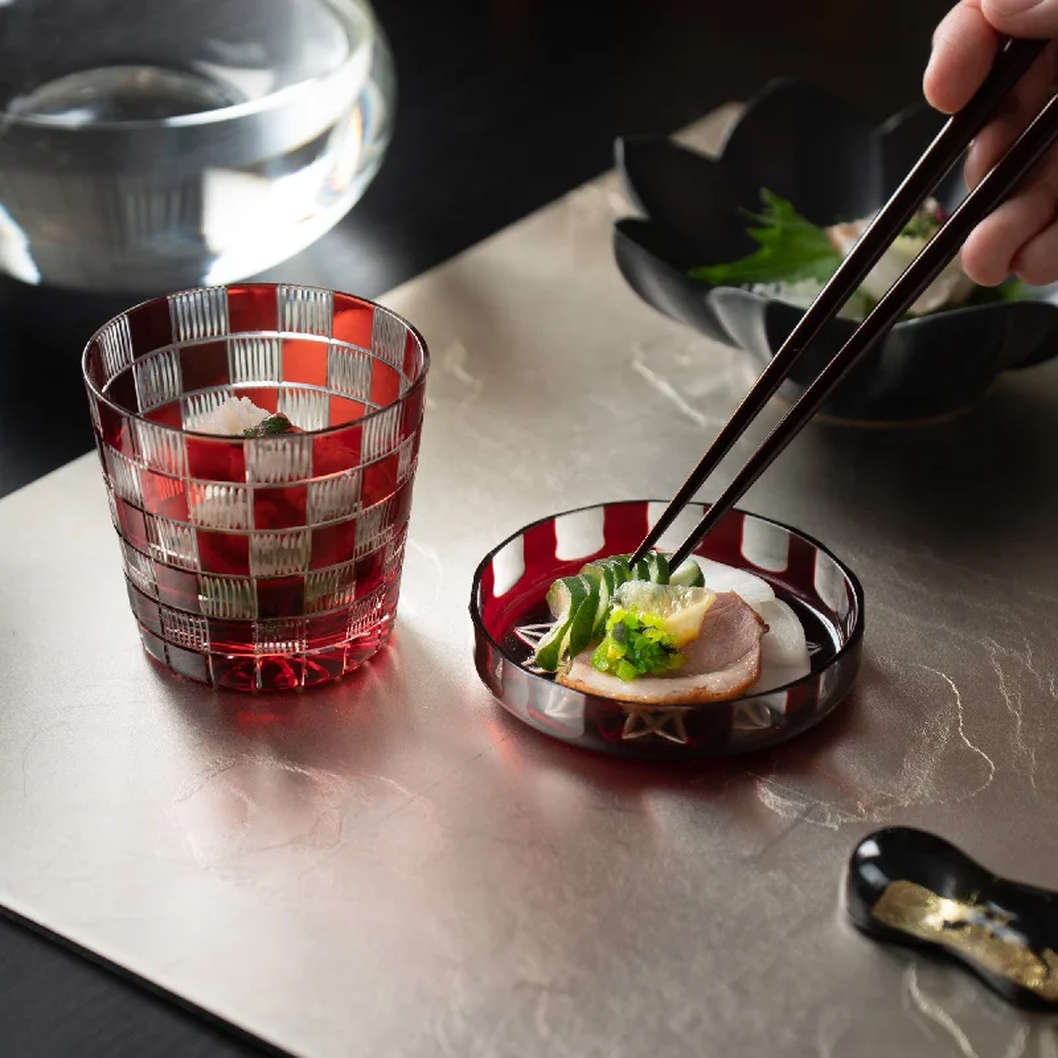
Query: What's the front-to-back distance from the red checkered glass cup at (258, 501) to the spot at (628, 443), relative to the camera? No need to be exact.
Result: 6 inches
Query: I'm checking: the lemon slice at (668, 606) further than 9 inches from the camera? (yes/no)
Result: yes
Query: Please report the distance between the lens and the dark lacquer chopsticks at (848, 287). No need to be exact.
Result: 23 inches
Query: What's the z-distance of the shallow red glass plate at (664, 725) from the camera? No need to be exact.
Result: 22 inches
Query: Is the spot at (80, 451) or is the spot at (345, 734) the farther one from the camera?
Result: the spot at (80, 451)
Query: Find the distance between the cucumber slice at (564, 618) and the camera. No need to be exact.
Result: 23 inches
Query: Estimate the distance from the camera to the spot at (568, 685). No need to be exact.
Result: 22 inches
